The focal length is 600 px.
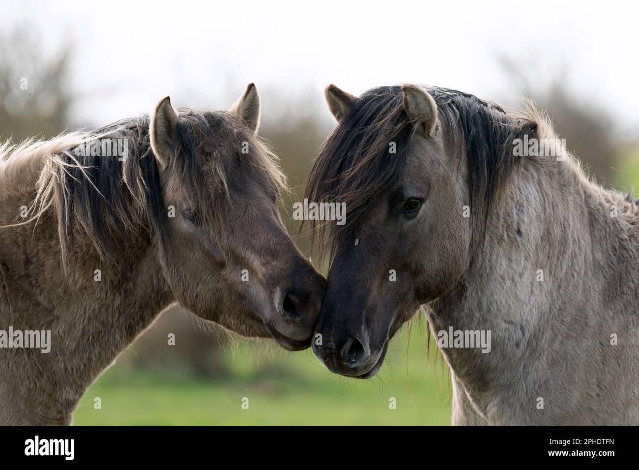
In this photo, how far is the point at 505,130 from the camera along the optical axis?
15.1 ft

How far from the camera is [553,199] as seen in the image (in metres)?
4.65

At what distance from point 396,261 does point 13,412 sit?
2.90 meters

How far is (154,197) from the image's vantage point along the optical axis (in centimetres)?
452

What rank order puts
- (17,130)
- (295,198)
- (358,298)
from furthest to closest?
(17,130)
(295,198)
(358,298)

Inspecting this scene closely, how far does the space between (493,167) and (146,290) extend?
2.80 m

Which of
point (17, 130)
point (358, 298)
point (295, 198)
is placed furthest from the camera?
point (17, 130)

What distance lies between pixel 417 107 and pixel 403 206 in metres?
0.74

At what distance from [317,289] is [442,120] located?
1.60 meters

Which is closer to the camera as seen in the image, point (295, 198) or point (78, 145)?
point (78, 145)

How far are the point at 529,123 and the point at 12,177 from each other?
13.2 ft

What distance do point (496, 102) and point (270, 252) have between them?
2275mm

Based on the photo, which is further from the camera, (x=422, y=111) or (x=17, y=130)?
(x=17, y=130)

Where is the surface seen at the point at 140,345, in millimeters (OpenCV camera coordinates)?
(-6460, 3979, 21562)

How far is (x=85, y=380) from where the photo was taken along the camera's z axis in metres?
4.49

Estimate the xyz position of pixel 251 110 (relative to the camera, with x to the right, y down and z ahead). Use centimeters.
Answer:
(-60, -109, 524)

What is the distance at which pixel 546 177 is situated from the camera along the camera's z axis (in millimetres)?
4699

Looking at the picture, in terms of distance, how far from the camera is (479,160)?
14.7 ft

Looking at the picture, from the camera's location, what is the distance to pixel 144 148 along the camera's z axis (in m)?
4.65

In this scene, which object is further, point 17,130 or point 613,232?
point 17,130

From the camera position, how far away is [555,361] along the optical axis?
4383 mm

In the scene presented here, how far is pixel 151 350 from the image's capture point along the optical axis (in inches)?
870
